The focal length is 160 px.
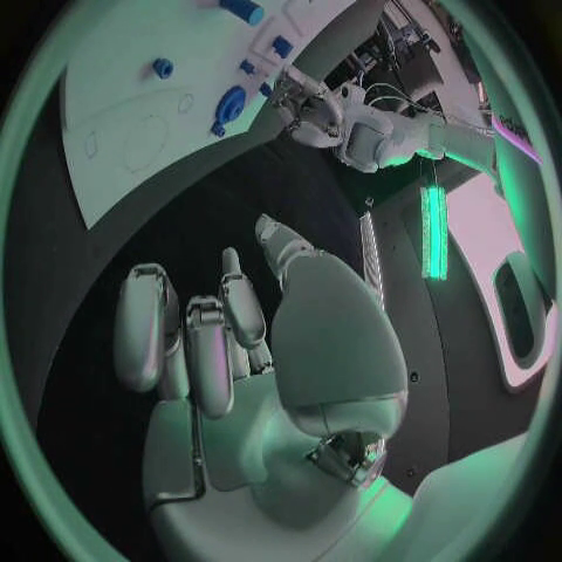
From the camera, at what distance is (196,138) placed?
19.9 centimetres

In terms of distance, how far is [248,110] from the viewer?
0.265m

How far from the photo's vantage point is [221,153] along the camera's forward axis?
1.127 feet

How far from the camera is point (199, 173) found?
31.7 cm

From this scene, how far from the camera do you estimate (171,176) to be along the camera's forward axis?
8.78 inches

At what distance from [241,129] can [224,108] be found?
6.28 inches

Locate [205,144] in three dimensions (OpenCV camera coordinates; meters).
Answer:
(-0.133, -0.204, 0.236)

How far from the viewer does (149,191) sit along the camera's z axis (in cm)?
19.0

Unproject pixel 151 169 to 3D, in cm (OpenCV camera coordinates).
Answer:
(-17.0, -12.2, 15.4)

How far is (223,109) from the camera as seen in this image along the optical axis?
18.1cm

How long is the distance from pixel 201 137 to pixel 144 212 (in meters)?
0.145

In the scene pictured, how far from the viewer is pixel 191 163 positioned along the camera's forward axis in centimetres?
25.3

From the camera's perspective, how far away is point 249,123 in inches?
12.68

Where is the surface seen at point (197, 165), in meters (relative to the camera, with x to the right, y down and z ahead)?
(-0.171, -0.199, 0.281)
